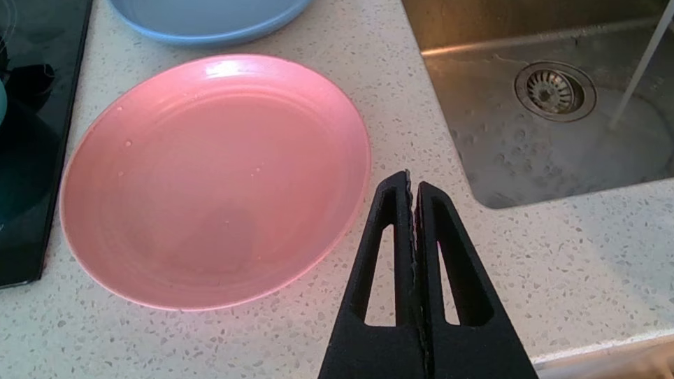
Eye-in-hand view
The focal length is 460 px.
Tell me which of the surface at 581,336 and the pink plate at pixel 216,180 is more distant from the lens. Use a full sentence.
Between the surface at 581,336 and the pink plate at pixel 216,180, the one lying at greater depth is the pink plate at pixel 216,180.
Which is the closer of the two, the surface at 84,62 or the surface at 45,178? Use a full sentence.
Depth-wise, of the surface at 84,62 and the surface at 45,178, the nearer is the surface at 45,178.
Compare the surface at 49,19 with the surface at 203,215: which one is closer to the camera? Use a full sentence.
The nearer to the camera, of the surface at 49,19 and the surface at 203,215, is the surface at 203,215.
What's the distance to the surface at 376,63 from the camera position? Use a full sentence.
The depth at the surface at 376,63 is 15.2 in.
